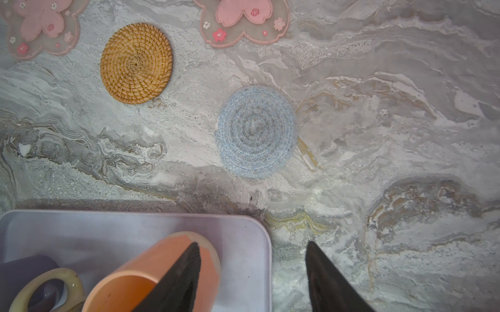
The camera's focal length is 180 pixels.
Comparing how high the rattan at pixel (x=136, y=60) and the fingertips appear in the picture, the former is higher.
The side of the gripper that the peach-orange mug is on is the left.
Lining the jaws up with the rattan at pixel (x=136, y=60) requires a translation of 16.1 centimetres left and 8.7 centimetres up.
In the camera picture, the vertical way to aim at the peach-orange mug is down.
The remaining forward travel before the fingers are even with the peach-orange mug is 2.9 centimetres.
